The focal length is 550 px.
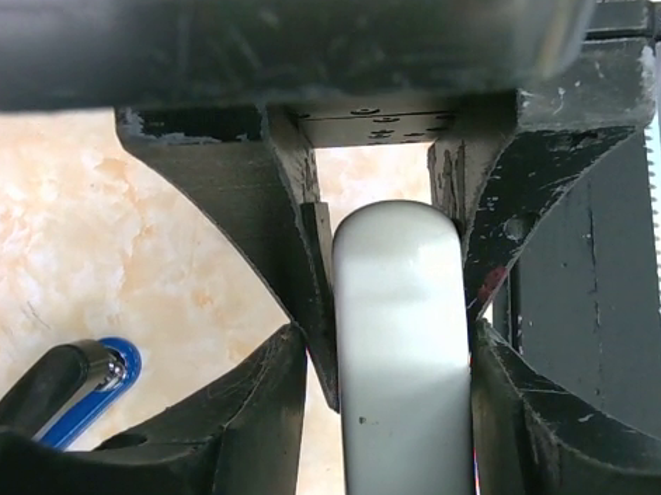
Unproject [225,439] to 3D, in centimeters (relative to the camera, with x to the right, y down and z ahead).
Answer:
(-1.5, 2.7, 7.7)

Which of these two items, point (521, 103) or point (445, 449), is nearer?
point (521, 103)

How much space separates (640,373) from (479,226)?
1.158ft

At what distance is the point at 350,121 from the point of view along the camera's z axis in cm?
12.7

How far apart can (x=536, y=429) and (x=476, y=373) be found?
0.160 ft

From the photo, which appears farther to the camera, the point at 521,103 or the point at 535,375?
the point at 535,375

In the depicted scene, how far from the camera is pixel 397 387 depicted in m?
0.111

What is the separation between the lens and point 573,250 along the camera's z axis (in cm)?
40.6

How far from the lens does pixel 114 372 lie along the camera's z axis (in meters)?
0.359

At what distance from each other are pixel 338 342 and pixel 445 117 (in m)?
0.056

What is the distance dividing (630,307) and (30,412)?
1.321 ft

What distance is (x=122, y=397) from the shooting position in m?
0.367

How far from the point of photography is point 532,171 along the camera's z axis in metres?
0.091

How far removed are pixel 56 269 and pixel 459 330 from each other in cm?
34.4

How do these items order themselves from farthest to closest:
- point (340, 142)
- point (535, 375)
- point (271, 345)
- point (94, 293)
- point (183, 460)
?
point (94, 293), point (340, 142), point (271, 345), point (535, 375), point (183, 460)

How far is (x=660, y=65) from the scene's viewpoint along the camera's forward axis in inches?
17.78

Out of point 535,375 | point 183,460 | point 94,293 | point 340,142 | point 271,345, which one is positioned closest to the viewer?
point 183,460

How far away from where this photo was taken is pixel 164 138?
0.258ft

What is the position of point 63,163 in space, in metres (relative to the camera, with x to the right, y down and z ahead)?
(-0.185, -0.058, 0.403)

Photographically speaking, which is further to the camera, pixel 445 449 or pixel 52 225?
pixel 52 225

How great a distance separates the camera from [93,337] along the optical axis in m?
0.375

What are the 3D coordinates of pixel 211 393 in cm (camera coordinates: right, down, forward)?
(-2.1, 2.6, 9.9)
